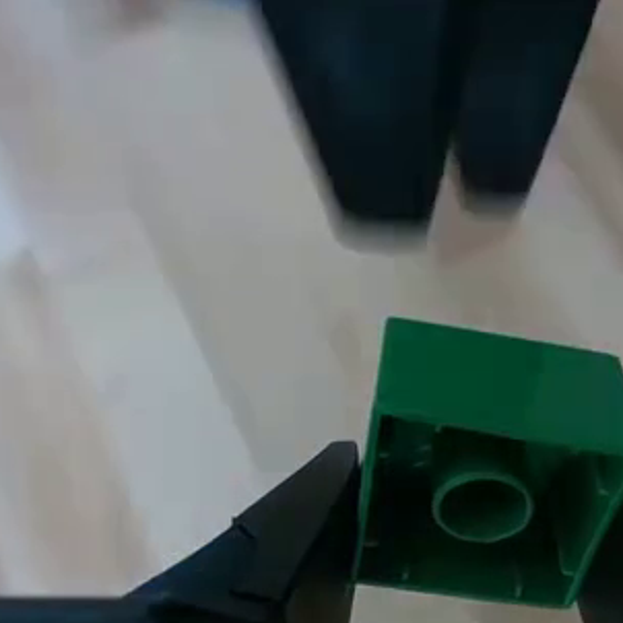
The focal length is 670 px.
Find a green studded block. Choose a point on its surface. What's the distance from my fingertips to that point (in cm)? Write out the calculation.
Where the fingertips would meet: pixel (461, 472), depth ≈ 11.0 cm
Green studded block: pixel (498, 456), depth ≈ 8.1 cm
Forward = object depth - fingertip depth = 8.1 - 11.0 = -2.9 cm
Right of the fingertips ≈ 0.2 cm
Down from the fingertips ≈ -0.7 cm
Straight-line distance = √(forward² + right² + down²) = √((-2.9)² + 0.2² + (-0.7)²) = 3.0 cm
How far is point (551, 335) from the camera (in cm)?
25.8
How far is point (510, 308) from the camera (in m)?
0.26
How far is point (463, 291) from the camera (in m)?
0.26
